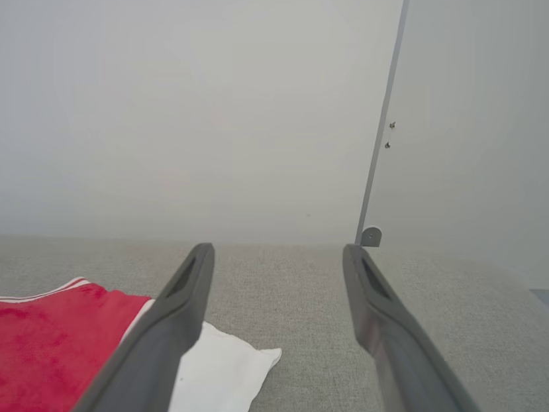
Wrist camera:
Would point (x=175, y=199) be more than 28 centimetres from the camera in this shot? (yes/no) yes
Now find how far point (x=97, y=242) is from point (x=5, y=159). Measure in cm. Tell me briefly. As the crow flies, point (x=5, y=159) to point (x=97, y=242) is 27.7 centimetres.
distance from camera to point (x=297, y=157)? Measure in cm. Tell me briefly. The camera sees point (x=297, y=157) at a depth of 56.3 centimetres.
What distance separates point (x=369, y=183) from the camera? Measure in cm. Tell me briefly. The depth at point (x=369, y=183) is 62.8 centimetres.
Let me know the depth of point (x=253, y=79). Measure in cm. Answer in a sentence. The estimated depth of point (x=253, y=79) from the camera is 49.6 centimetres.
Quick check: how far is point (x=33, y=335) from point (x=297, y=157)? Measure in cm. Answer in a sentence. The actual distance between point (x=33, y=335) and point (x=297, y=157) is close to 42.4 centimetres.
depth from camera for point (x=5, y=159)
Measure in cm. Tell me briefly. The distance between the lens and point (x=5, y=159) is 54.0 centimetres.
